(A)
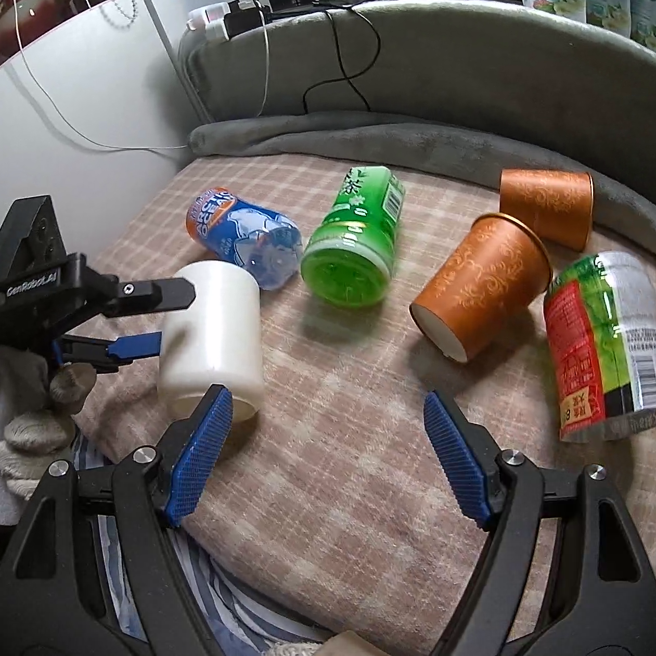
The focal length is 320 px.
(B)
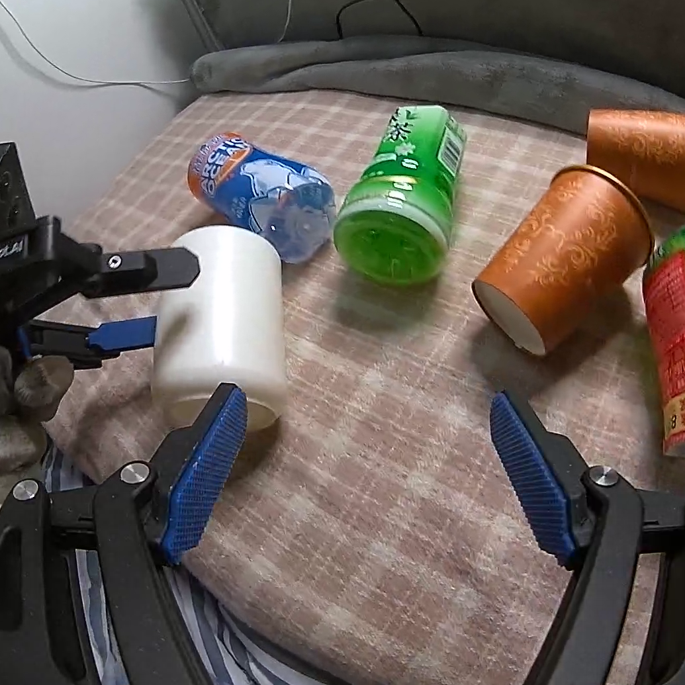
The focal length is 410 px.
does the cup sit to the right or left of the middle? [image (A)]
right
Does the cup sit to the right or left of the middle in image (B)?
right
